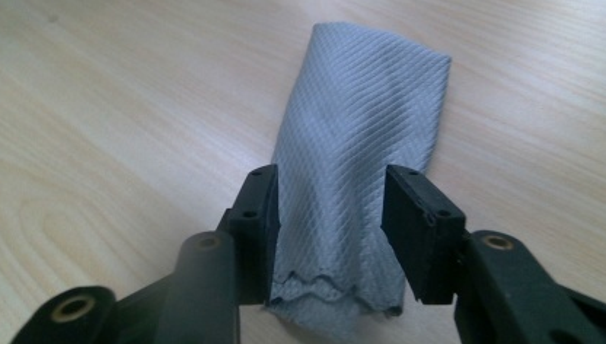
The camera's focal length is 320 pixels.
What's the depth to pixel column 280, row 282, in cm?
9.6

Verify: pixel column 337, row 77 has smaller depth from the camera than pixel column 345, row 254.
no

Between pixel column 461, row 267 and pixel column 248, row 318, which is nearer the lens?
pixel column 461, row 267

the depth at pixel column 281, row 146, in cm?
12.1

How far back from the lens is pixel column 10, row 210, in cm?
13.1

what is distance between pixel column 337, row 77 and pixel column 461, row 267
Report lengths in cm.
7.7

Q: distance between pixel column 10, row 210 and pixel column 280, row 282, in cm?
12.1

